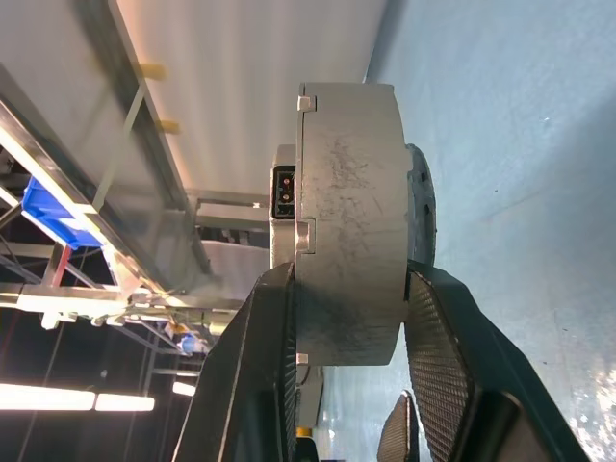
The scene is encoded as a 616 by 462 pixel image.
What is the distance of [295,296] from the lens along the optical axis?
8.8cm

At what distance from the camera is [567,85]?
171 millimetres

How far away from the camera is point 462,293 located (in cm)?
7.5

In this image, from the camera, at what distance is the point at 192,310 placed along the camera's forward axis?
3.649ft

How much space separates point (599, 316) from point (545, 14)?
0.494 ft

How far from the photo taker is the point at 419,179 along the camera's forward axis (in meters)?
0.111

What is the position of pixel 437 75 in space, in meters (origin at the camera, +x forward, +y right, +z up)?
(0.334, 0.118, 0.137)

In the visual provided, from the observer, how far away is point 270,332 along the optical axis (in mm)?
69

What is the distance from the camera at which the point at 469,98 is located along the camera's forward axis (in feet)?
0.873

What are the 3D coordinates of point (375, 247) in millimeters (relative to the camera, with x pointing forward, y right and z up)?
(87, 17, -4)

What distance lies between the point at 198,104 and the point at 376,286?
2.833 ft

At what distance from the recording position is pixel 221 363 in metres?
0.065

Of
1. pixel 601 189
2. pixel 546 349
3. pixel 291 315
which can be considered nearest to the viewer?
pixel 291 315

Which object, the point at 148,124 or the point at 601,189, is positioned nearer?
the point at 601,189

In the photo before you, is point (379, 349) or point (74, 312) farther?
point (74, 312)

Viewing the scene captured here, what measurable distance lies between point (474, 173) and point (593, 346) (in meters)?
0.132

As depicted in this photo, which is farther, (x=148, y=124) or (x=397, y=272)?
(x=148, y=124)

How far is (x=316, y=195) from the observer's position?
3.51 inches

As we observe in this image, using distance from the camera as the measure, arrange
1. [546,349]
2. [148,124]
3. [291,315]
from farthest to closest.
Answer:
[148,124], [546,349], [291,315]

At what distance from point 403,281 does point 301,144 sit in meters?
0.041

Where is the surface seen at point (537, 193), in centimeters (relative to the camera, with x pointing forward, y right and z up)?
(18.4, 11.4, 1.8)

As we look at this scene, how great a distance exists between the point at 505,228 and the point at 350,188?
155 mm

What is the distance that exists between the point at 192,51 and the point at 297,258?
775 millimetres
